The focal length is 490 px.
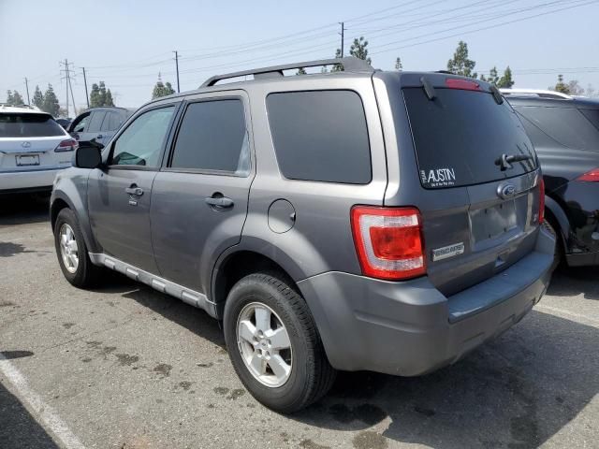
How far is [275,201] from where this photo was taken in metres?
2.63

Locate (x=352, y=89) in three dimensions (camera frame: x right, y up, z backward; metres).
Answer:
(0.26, 0.67, -2.44)

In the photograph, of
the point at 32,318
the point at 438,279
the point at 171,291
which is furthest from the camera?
the point at 32,318

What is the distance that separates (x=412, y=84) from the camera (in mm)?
2453

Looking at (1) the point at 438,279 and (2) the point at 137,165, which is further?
(2) the point at 137,165

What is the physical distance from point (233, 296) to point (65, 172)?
9.11 ft

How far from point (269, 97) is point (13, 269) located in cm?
423

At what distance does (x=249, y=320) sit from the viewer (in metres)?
2.91

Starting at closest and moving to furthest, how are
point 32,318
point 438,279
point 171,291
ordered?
point 438,279 → point 171,291 → point 32,318

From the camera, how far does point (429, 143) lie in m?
2.40

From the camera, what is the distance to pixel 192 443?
8.41 feet

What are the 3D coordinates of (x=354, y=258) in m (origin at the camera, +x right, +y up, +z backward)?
(0.25, -0.16, -2.29)

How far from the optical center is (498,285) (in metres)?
2.68

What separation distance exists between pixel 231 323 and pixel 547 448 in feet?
5.93

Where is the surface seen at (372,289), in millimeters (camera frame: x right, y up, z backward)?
(335, -297, -2256)

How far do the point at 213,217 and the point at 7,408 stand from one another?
1622 millimetres

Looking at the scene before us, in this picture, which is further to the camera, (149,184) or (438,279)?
(149,184)

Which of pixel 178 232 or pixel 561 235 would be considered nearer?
pixel 178 232

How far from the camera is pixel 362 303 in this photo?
7.53ft

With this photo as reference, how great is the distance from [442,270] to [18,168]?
7.49 m

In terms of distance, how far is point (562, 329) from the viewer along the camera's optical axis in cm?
391

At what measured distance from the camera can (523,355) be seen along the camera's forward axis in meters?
3.47

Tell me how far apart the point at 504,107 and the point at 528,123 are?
2130 mm
